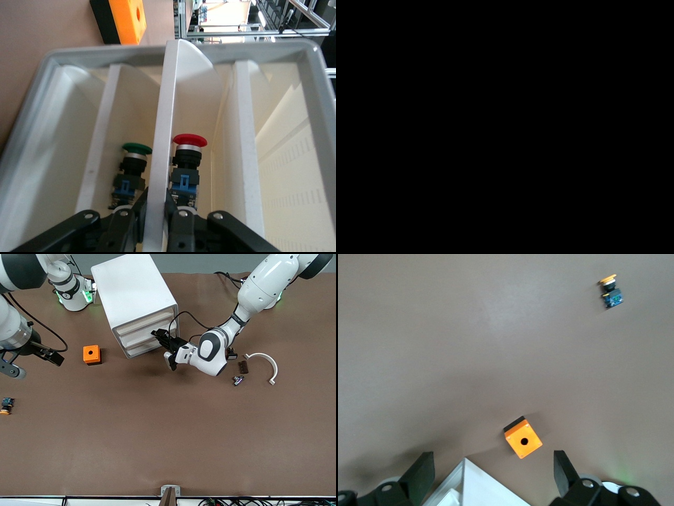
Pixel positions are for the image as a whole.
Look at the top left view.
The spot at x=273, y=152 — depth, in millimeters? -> 277
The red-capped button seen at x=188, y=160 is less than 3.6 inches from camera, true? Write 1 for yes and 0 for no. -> 0
